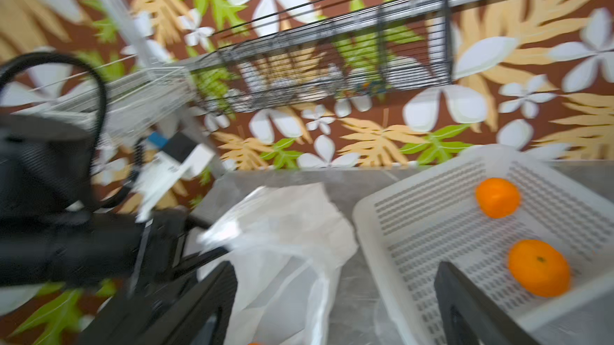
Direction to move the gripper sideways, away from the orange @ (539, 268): left.
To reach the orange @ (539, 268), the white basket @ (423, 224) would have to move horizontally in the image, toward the right.
